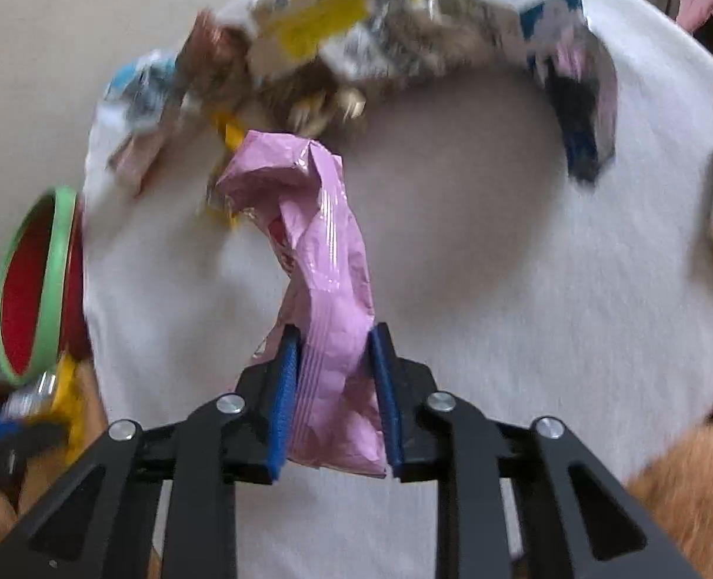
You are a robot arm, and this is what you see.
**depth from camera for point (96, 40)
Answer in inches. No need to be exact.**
14

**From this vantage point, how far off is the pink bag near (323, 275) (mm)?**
113

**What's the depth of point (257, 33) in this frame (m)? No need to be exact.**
0.19

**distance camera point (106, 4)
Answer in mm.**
323

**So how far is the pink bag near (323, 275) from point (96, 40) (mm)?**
597

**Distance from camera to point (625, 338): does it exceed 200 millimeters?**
no

